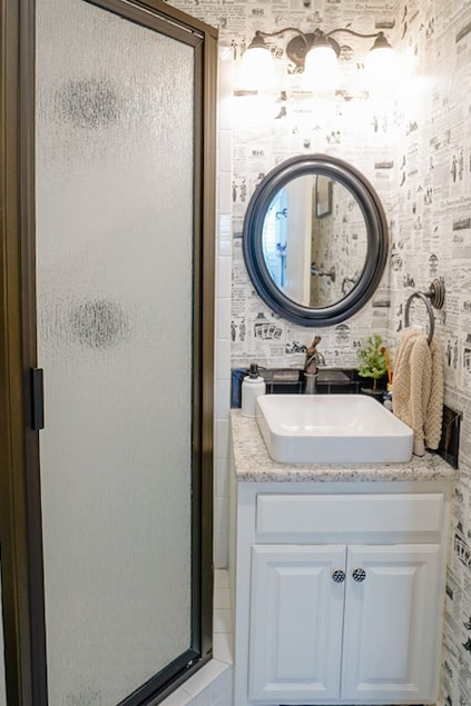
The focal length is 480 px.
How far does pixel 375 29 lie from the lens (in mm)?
1796

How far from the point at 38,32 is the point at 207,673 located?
181 cm

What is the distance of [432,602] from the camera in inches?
62.8

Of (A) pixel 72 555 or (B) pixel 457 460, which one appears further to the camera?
(B) pixel 457 460

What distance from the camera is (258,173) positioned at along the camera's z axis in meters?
1.86

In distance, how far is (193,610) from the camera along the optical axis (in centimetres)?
160

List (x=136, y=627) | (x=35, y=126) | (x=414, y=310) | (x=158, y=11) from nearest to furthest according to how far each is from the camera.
(x=35, y=126) → (x=158, y=11) → (x=136, y=627) → (x=414, y=310)

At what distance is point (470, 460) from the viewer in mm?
1446

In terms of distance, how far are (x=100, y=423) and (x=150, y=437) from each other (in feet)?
0.60

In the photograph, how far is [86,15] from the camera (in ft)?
3.32

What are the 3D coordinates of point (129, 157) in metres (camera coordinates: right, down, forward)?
(-0.28, -0.51, 1.18)

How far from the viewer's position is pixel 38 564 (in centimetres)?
115

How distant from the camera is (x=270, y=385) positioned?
78.3 inches

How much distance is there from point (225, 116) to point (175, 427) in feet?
3.89

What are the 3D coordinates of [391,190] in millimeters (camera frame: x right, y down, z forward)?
(616, -654, 1912)

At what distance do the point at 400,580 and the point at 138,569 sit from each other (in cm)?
77

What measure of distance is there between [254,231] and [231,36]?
77 centimetres

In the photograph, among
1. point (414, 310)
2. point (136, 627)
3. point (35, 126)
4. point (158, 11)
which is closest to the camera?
point (35, 126)

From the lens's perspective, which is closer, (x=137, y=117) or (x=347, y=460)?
(x=137, y=117)

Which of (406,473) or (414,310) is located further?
(414,310)

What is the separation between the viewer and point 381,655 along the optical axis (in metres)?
1.62

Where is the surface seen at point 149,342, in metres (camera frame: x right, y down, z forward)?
(-0.24, -0.03, 1.34)

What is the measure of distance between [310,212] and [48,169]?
115 centimetres
